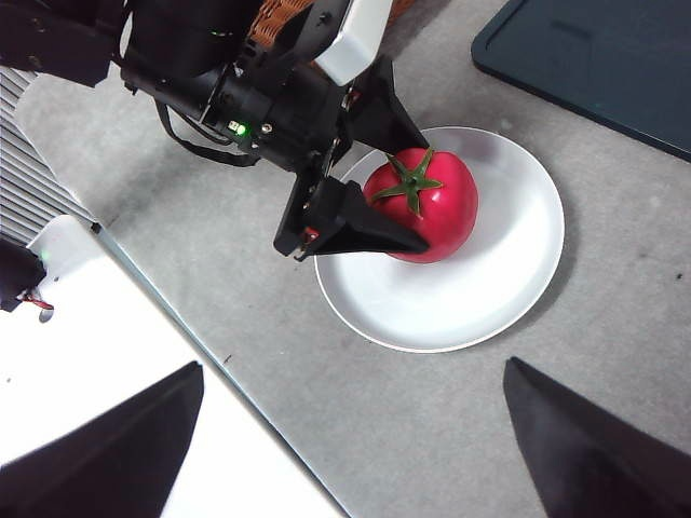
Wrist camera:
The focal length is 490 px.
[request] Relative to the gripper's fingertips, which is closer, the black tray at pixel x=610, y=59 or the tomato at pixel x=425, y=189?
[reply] tomato
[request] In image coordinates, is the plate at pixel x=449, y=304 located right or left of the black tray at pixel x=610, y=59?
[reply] left
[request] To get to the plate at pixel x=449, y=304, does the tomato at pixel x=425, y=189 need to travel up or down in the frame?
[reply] down
